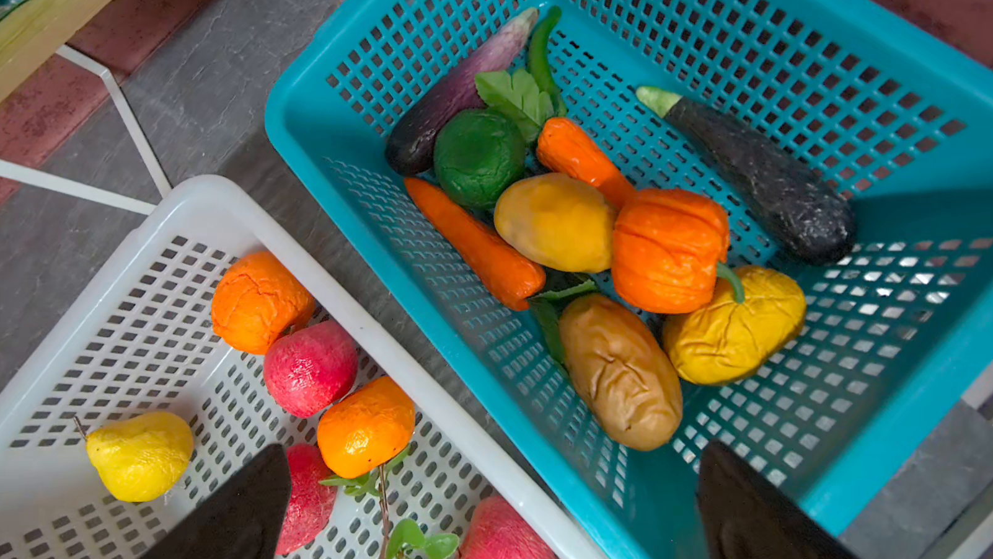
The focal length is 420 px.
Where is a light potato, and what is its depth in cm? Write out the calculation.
Location: (620, 373)
Opposite edges: (581, 398), (658, 346)
Span in the image = sqrt((658 - 581)^2 + (398 - 346)^2) = 93 px
Physical span: about 5.2 cm
Distance = focal length * physical span / span in the image = 420 * 5.2 / 93 = 23.5 cm
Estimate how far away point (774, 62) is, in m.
0.247
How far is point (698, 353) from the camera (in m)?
0.237
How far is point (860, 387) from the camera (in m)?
0.189
